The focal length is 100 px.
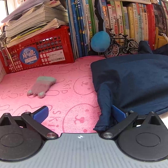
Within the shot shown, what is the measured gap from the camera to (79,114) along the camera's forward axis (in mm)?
157

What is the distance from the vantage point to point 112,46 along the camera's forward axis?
0.322 m

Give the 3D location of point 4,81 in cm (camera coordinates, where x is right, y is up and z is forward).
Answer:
(-35.5, 1.0, 32.3)

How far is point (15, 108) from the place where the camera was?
0.612 ft

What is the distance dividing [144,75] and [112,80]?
6.4 cm

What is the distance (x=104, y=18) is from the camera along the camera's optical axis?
0.972ft

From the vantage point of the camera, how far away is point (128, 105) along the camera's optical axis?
0.450 ft

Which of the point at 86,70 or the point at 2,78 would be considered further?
the point at 2,78

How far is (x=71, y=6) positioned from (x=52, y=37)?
0.431ft

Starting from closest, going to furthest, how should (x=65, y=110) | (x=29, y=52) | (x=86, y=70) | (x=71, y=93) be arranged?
(x=65, y=110) → (x=71, y=93) → (x=86, y=70) → (x=29, y=52)

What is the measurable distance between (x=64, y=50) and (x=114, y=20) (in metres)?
0.228

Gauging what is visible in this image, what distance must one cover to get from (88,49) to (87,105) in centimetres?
23.6

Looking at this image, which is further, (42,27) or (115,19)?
(115,19)

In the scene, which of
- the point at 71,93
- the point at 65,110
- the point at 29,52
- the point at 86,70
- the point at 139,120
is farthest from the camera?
the point at 29,52

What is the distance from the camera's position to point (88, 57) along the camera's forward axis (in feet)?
1.147

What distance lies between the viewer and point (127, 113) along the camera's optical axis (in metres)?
0.097

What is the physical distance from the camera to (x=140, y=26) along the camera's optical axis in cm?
30.1

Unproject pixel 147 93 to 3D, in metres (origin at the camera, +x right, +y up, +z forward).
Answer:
(0.105, -0.015, 0.134)

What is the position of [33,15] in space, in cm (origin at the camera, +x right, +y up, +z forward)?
(-15.2, 21.1, 21.2)

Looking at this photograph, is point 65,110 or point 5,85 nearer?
point 65,110

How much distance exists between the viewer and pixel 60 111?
16.9 cm

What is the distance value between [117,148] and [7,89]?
359 millimetres

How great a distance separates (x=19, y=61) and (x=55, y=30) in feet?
0.738
